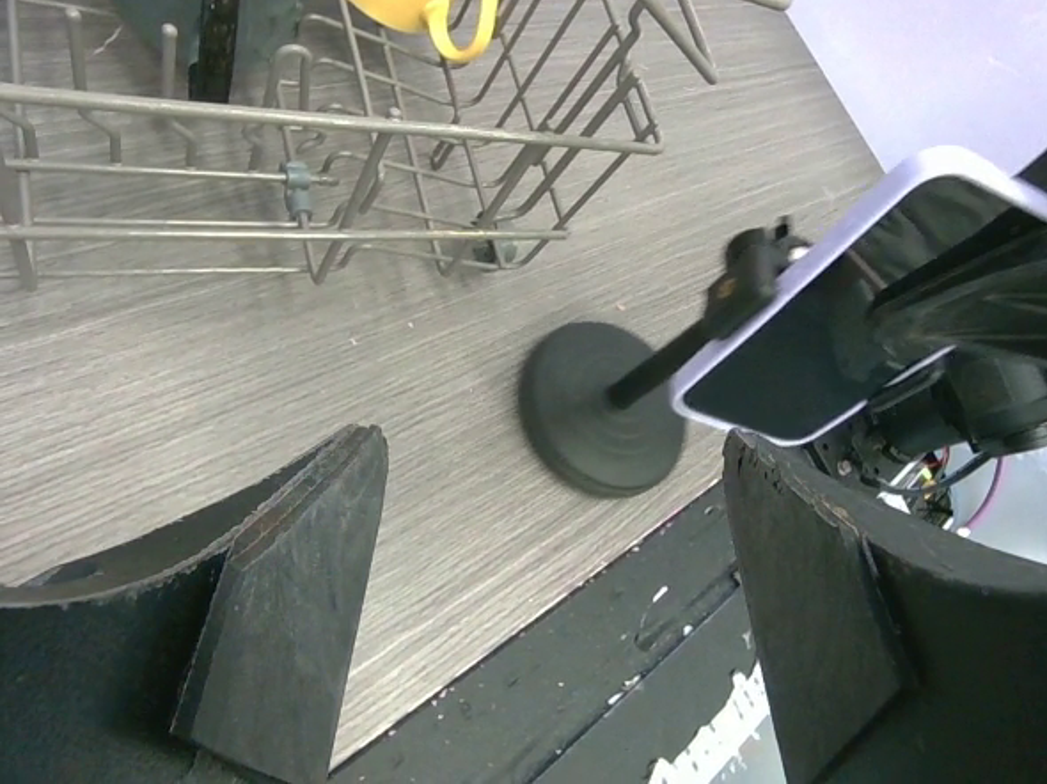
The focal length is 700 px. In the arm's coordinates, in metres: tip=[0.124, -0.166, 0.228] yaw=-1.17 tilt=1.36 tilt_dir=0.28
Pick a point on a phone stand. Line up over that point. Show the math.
Phone stand: at (600, 424)
Where the gripper would land: (323, 582)
Offset right in the picture: about 0.141 m
Offset up in the picture: about 0.097 m
Picture right, in the arm's axes = (cos(yaw), sin(yaw)) = (cos(-1.17), sin(-1.17)) = (0.390, -0.921)
Picture up, in the arm's axes = (-sin(yaw), cos(yaw)) = (0.921, 0.390)
Move = offset right * picture right + offset up * picture up = 0.141 * (0.390, -0.921) + 0.097 * (0.921, 0.390) = (0.144, -0.092) m
New position = tip + move = (0.124, -0.166) + (0.144, -0.092) = (0.268, -0.258) m
Distance to move = sqrt(0.144^2 + (-0.092)^2) = 0.171 m
Lined up to begin with (within 0.02 m)? 0.171 >= 0.02, so no
